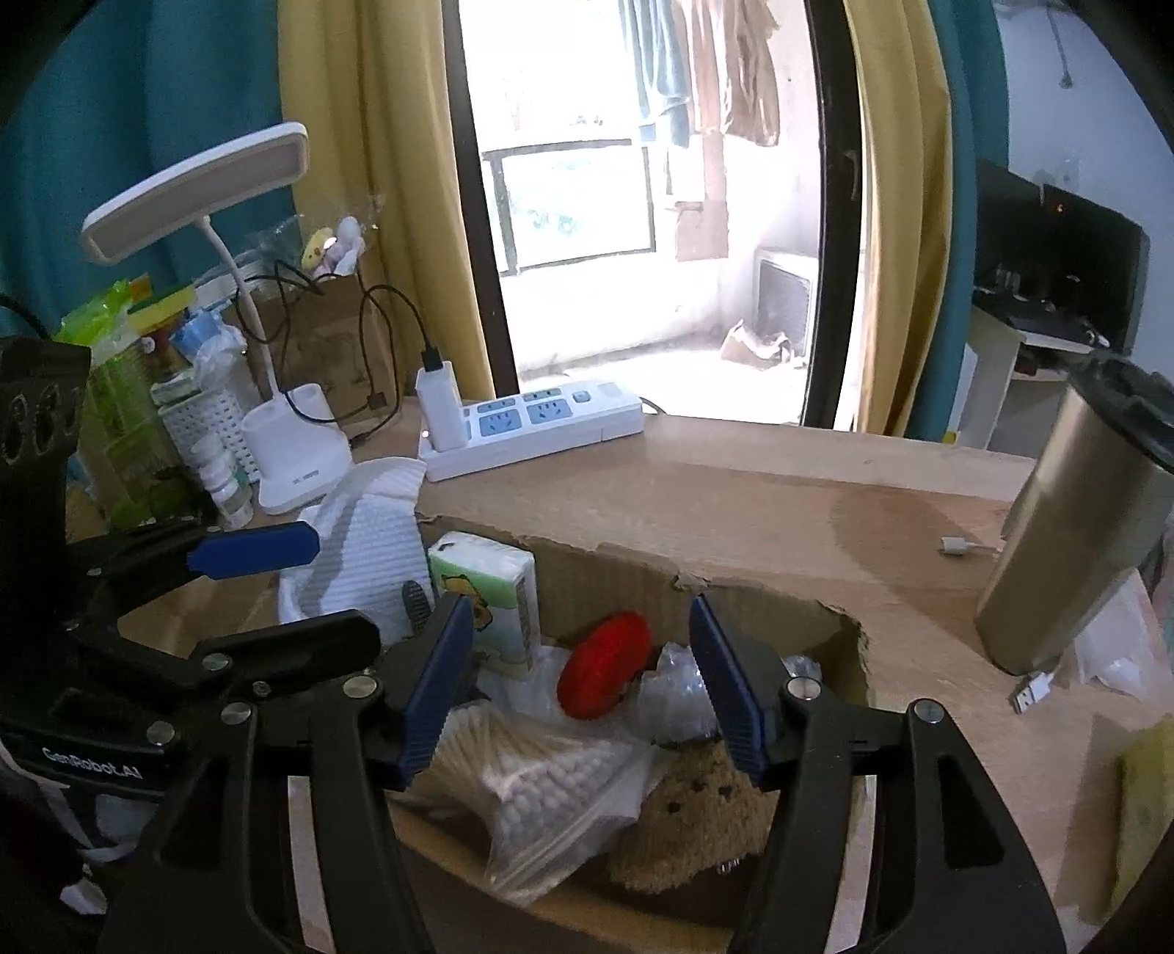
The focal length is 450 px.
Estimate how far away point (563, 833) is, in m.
0.109
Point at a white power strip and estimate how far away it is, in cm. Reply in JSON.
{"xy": [536, 426], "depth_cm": 35.7}
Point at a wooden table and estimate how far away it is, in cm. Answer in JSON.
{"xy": [771, 492], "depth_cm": 30.0}
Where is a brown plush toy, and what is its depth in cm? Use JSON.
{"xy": [698, 815], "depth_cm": 11.7}
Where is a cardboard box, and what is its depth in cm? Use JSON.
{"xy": [665, 569], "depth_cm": 17.1}
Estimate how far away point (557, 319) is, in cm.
217.6
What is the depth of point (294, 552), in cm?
16.2
